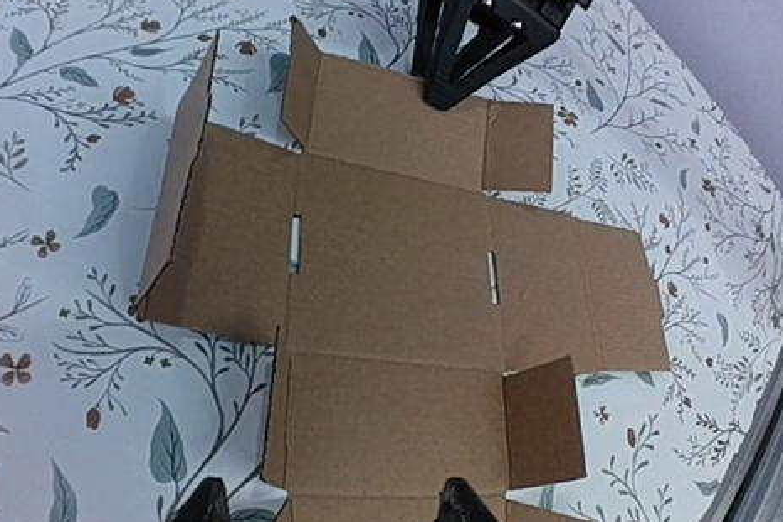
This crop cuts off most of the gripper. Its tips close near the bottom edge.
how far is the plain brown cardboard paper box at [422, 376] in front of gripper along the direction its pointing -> About 0.13 metres
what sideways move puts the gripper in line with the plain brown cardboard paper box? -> Right: 0.04 metres
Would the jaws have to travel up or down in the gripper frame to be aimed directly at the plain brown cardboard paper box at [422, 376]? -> Down
